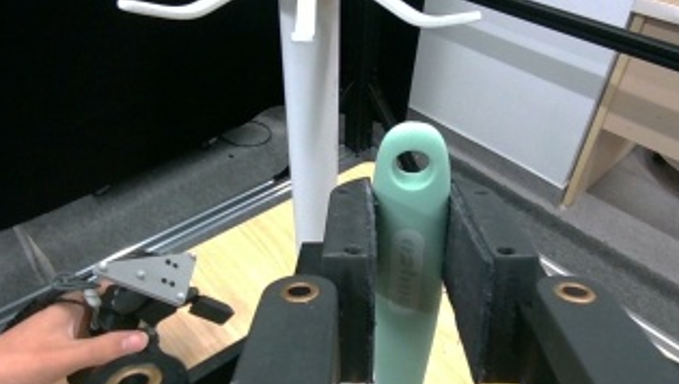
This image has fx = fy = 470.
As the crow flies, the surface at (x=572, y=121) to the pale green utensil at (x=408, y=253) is 150cm.
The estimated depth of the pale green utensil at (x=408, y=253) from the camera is 11cm.
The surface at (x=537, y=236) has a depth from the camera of 147cm.
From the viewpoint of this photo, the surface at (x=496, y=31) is 147cm away.
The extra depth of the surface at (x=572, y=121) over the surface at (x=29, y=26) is 33cm.
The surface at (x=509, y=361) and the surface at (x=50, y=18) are 131cm apart.
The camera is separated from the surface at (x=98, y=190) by 145cm.
